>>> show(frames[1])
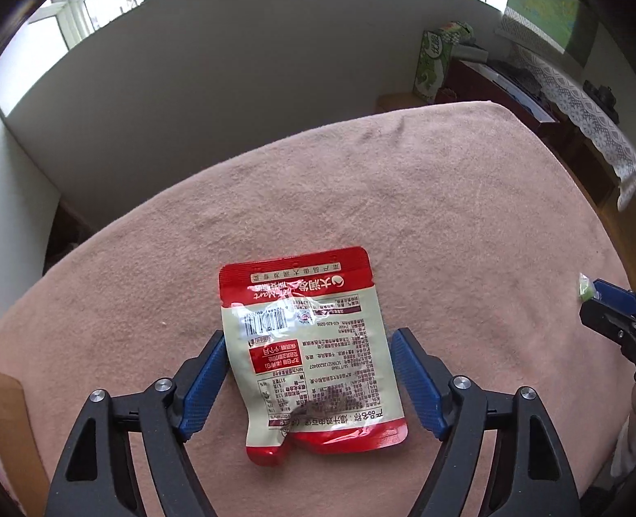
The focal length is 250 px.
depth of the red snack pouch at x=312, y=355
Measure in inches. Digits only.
4.0
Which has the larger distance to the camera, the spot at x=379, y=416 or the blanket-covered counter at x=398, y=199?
blanket-covered counter at x=398, y=199
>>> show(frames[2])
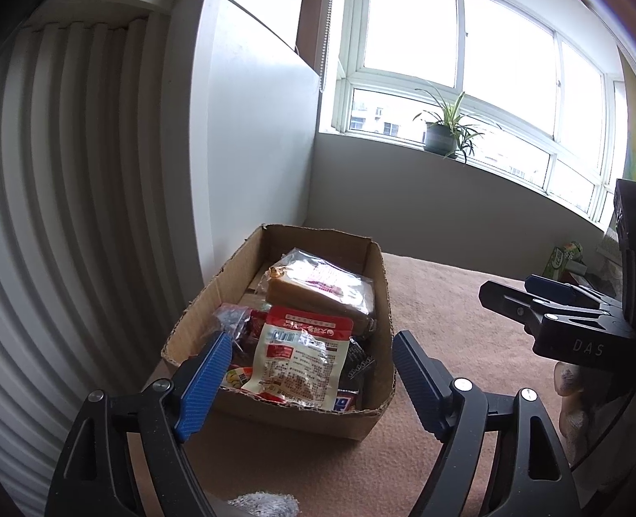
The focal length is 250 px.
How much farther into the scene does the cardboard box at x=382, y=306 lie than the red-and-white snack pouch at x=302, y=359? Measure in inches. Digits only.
2.2
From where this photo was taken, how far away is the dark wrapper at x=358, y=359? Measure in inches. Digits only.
7.9
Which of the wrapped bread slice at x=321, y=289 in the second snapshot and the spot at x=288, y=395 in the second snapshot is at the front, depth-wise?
spot at x=288, y=395 in the second snapshot
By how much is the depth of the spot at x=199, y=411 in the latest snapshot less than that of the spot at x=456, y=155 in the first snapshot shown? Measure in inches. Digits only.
4.1
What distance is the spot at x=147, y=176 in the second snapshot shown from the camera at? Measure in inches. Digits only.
8.8
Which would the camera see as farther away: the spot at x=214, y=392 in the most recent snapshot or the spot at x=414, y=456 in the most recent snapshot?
spot at x=414, y=456 in the most recent snapshot
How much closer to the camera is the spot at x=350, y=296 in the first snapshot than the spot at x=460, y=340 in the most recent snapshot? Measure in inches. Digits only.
6.3
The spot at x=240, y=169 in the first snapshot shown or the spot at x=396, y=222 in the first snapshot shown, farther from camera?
spot at x=240, y=169 in the first snapshot shown
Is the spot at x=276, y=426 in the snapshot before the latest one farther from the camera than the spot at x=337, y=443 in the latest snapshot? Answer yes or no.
No.
